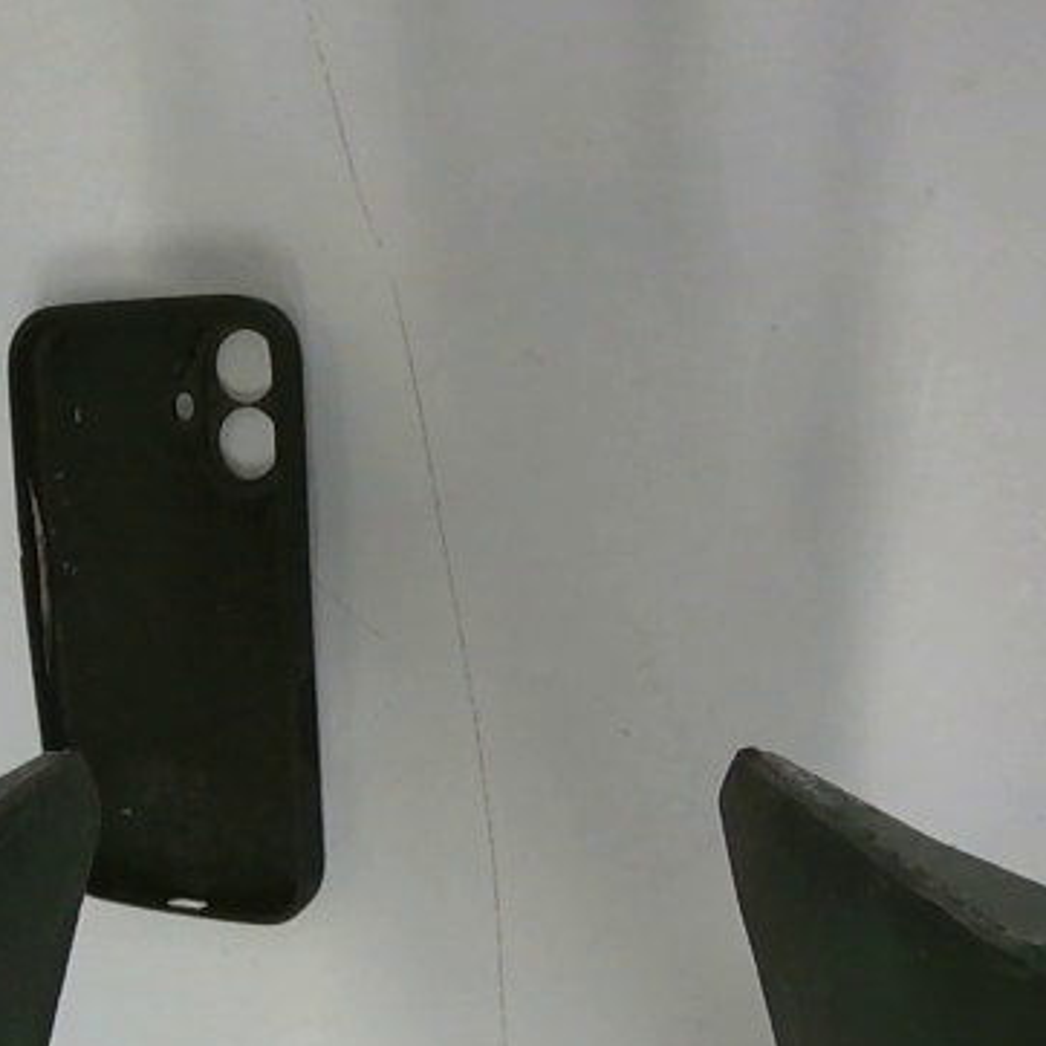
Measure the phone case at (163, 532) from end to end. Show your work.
True size ≈ 15.4 cm
Edge pixels: (153, 303), (180, 912)
Size in pixels = √((180 − 153)² + (912 − 303)²) = 610 px
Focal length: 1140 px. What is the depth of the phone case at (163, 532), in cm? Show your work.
Depth = focal length × true size / size in pixels = 1140 × 15.4 / 610 = 28.8 cm
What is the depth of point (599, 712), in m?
0.25
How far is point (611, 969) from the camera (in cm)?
25.8
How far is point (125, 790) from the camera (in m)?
0.30
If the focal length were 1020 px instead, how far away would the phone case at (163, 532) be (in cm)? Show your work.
Depth = focal length × true size / size in pixels = 1020 × 15.4 / 610 = 25.8 cm
